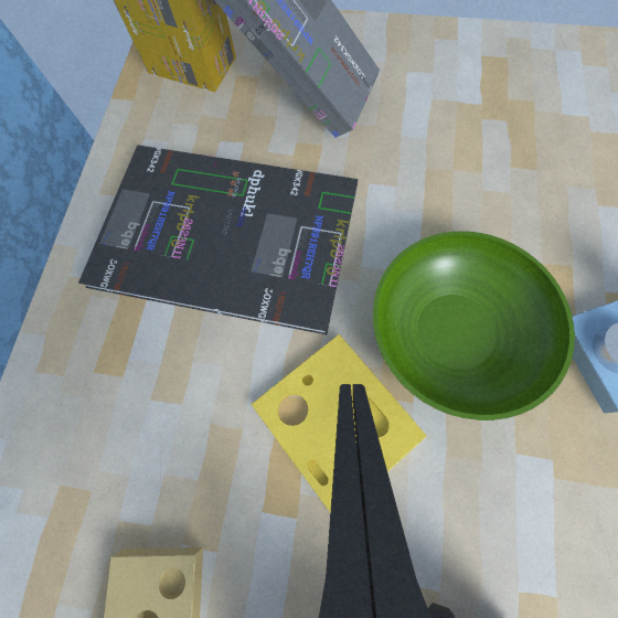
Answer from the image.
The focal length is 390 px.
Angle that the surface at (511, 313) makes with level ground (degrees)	28 degrees
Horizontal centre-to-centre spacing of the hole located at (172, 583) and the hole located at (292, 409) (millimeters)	133 mm
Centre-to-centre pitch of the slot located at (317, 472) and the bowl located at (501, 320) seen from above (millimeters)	155 mm
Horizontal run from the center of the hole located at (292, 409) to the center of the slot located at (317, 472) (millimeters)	48 mm
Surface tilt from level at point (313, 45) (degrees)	46 degrees
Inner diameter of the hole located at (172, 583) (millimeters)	17 mm
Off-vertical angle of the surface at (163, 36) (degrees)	0 degrees
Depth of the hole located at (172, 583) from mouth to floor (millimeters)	7 mm
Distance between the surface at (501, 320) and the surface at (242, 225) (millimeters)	231 mm
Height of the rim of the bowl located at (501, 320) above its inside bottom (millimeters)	34 mm
